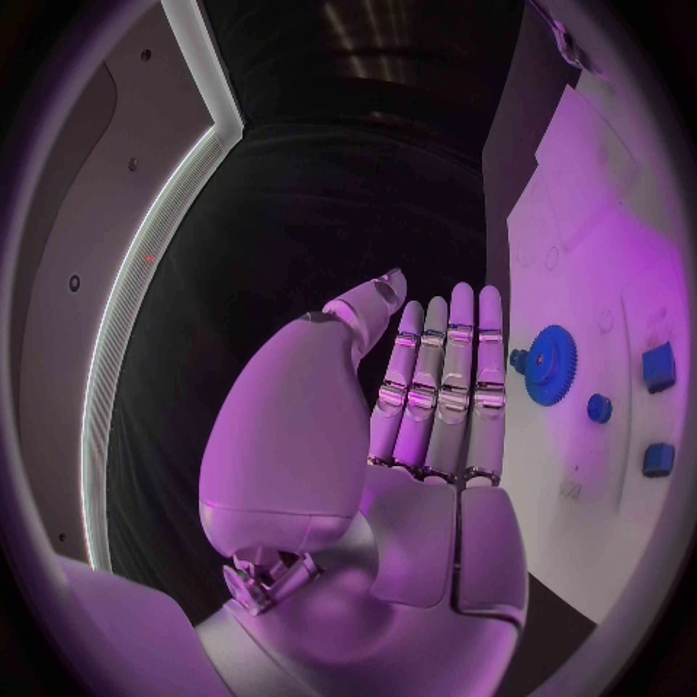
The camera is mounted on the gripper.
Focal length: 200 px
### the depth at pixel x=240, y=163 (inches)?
Estimated at 35.5 inches.

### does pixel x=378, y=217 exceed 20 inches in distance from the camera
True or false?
True

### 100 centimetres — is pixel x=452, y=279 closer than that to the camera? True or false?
True

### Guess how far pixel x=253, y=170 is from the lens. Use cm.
Roughly 84.7 centimetres.

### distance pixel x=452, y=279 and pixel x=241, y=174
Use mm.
My estimate is 1172 millimetres.

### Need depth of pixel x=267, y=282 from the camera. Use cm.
Pixel x=267, y=282 sits about 65.6 centimetres away.

